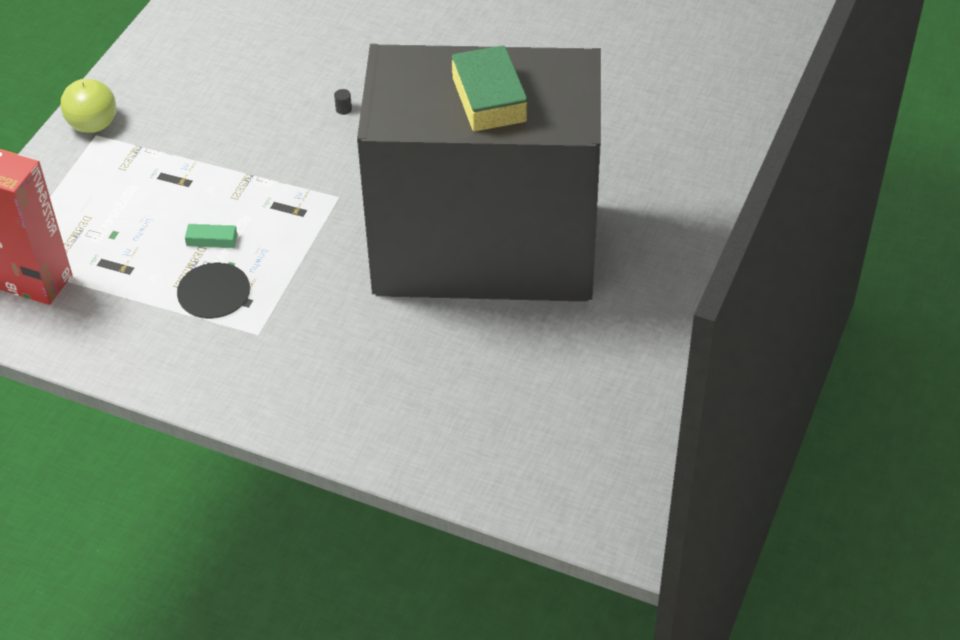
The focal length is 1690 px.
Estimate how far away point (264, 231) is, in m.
2.320
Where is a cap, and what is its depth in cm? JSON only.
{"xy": [343, 101], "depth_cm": 245.2}
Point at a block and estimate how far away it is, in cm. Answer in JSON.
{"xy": [211, 235], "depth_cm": 229.1}
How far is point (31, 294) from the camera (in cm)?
223.3
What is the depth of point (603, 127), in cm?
244.6
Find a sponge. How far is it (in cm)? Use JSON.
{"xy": [489, 88], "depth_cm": 202.8}
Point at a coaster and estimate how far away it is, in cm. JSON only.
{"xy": [213, 290], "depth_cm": 224.5}
